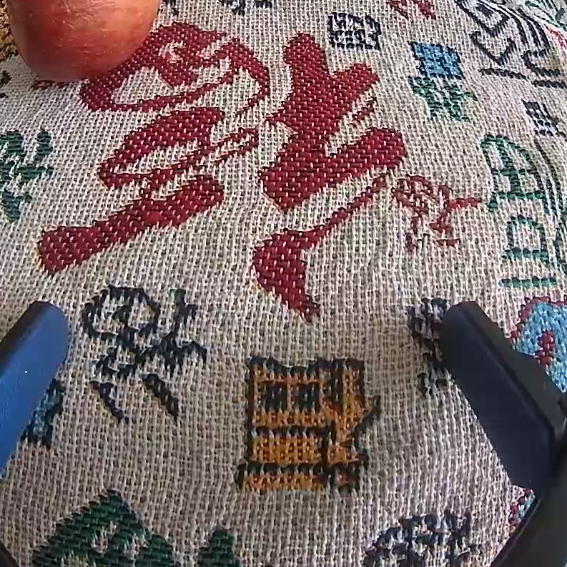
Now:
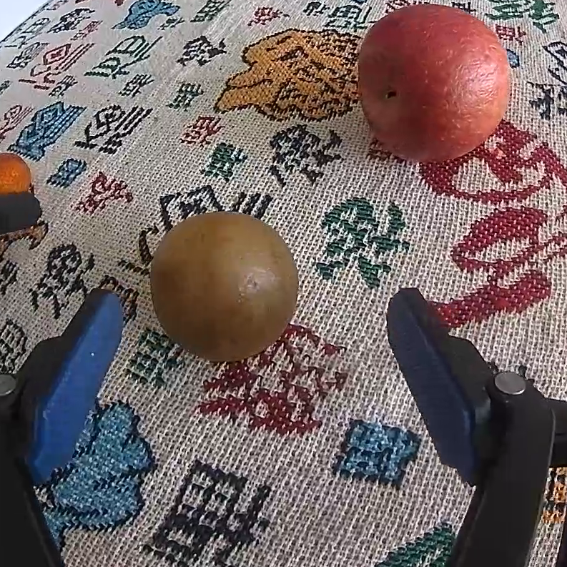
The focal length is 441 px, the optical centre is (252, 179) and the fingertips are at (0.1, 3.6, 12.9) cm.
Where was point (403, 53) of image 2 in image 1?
out of view
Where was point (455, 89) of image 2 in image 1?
out of view
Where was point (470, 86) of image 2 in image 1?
out of view
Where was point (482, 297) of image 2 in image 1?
[131, 213]
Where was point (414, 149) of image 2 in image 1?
[47, 65]
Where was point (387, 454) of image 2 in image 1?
[32, 406]
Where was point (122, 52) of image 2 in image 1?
out of view
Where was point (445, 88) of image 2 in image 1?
out of view
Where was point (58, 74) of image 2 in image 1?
out of view
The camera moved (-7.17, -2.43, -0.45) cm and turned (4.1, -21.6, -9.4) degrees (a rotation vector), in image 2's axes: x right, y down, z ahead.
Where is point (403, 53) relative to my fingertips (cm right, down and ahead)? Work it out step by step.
Match in image 1: out of view, so can't triangulate
Depth ≈ 14.8 cm
Right of the camera ≈ 5.5 cm
Down from the camera ≈ -4.5 cm
Offset = (right, down, depth) − fingertips = (5.5, -4.5, 14.8) − (0.1, 3.6, 12.9) = (5.4, -8.1, 1.9) cm
Would closing now pinch that exact spot? no
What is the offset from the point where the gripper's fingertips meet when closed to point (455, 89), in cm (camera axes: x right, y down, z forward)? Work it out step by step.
Match in image 1: out of view, so can't triangulate
Depth ≈ 14.0 cm
Right of the camera ≈ 7.1 cm
Down from the camera ≈ -3.2 cm
Offset = (right, down, depth) − fingertips = (7.1, -3.2, 14.0) − (0.1, 3.6, 12.9) = (7.0, -6.8, 1.1) cm
Would closing now pinch that exact spot? no
